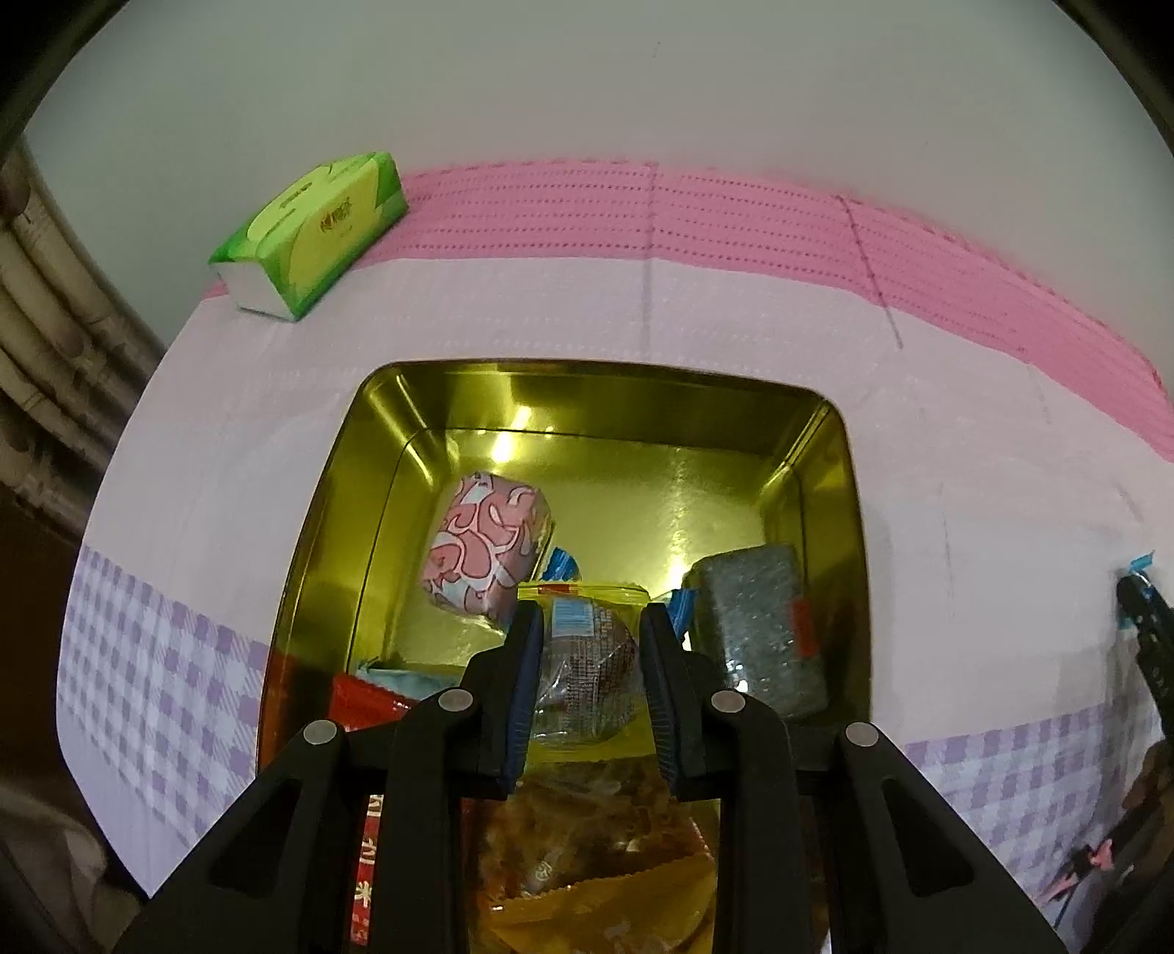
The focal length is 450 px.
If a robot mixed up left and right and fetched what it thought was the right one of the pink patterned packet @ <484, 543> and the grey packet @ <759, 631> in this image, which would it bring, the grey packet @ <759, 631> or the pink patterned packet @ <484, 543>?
The pink patterned packet.
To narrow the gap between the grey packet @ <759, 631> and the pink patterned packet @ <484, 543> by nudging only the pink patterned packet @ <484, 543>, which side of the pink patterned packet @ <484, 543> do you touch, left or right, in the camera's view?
Left.
